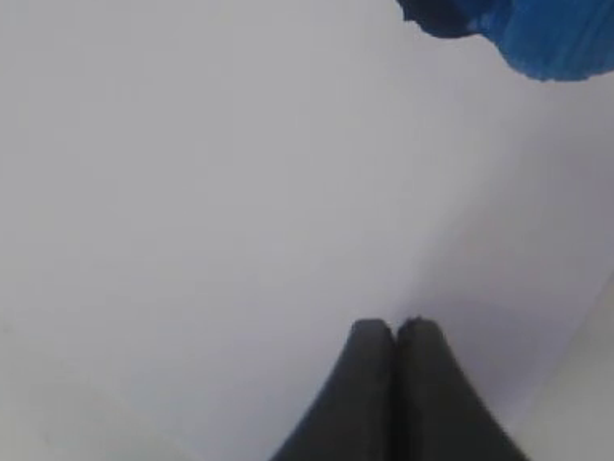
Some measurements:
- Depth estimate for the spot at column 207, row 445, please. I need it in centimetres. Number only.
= 13.4
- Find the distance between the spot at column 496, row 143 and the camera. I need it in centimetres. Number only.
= 13.6
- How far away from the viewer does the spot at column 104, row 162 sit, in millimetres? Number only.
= 145
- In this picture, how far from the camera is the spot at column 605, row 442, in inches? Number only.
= 4.9
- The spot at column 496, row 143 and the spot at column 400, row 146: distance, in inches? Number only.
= 0.7
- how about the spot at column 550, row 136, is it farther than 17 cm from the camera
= nope
